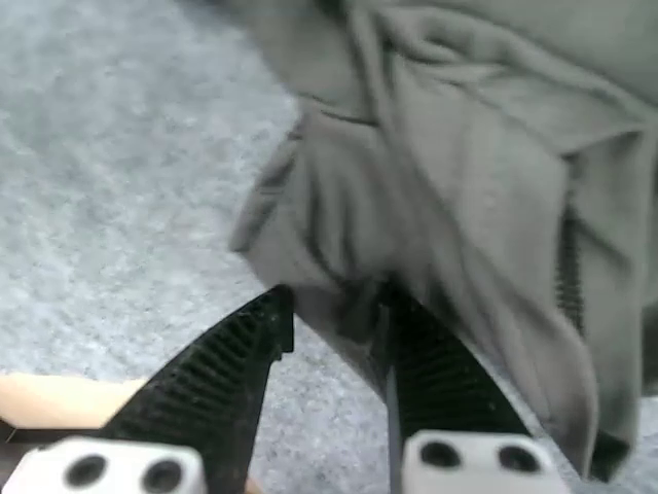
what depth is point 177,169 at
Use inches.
4.5
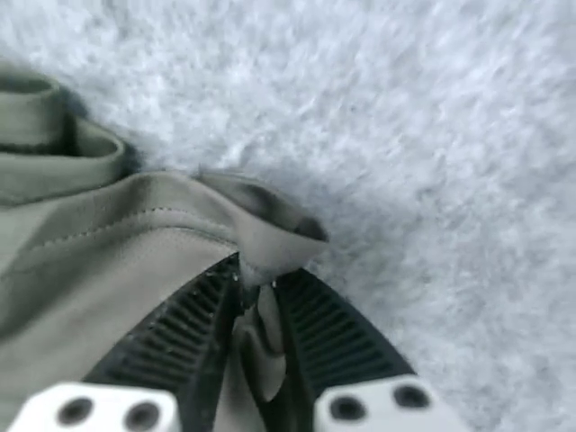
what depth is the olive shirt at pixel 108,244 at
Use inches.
4.8
